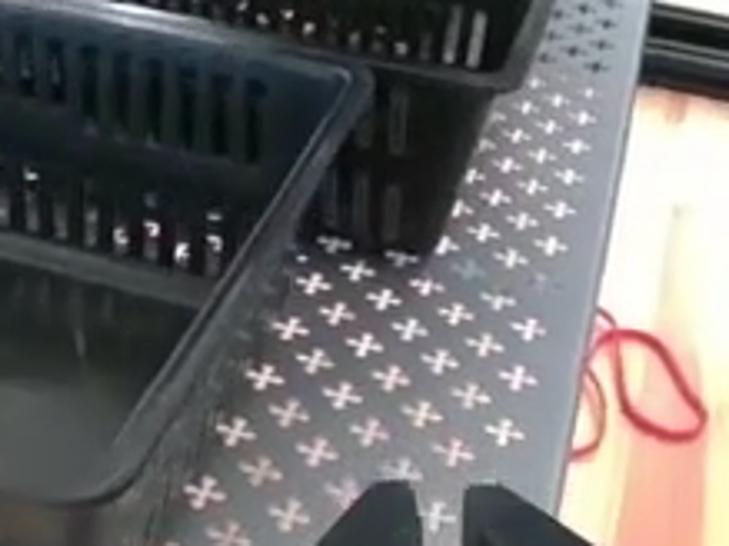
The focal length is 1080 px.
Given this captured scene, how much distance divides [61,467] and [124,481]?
62 millimetres

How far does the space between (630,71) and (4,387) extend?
0.211 metres

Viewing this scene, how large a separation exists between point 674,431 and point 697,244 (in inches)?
5.06

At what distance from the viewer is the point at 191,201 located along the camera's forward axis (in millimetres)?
221

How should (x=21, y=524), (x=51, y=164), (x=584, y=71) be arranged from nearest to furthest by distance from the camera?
(x=21, y=524) → (x=51, y=164) → (x=584, y=71)

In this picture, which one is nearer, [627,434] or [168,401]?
[168,401]

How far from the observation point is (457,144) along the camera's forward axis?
0.220 meters

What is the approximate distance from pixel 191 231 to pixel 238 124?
27 millimetres

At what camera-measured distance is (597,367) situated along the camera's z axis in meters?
0.429

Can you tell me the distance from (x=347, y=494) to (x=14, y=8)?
0.113 metres

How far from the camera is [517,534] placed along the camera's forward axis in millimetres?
89

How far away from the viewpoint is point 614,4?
0.370 metres

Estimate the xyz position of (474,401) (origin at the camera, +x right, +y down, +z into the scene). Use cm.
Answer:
(2.1, 2.5, 21.1)

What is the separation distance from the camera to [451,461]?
0.648ft

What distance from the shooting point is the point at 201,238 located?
0.226 meters

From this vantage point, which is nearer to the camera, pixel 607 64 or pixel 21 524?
pixel 21 524

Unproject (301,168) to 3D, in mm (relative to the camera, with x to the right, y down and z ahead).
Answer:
(-11, -17, 185)

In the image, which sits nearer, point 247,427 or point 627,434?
point 247,427

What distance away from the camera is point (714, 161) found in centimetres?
56.3

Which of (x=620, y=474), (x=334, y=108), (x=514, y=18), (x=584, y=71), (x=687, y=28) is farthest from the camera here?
(x=687, y=28)

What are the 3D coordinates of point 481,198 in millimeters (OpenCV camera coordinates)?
(28, -18, 268)

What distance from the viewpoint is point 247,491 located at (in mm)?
187
